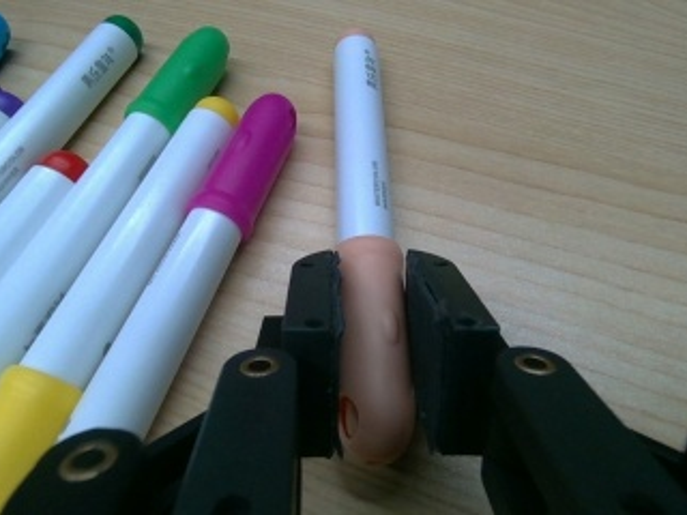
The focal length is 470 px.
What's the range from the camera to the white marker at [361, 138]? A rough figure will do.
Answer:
~12 cm
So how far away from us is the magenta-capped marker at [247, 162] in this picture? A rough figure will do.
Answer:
~13 cm
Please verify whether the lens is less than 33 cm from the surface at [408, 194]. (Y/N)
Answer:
Y
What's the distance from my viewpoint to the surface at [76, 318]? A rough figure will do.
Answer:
~10 cm
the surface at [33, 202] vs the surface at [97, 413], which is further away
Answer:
The surface at [33, 202]
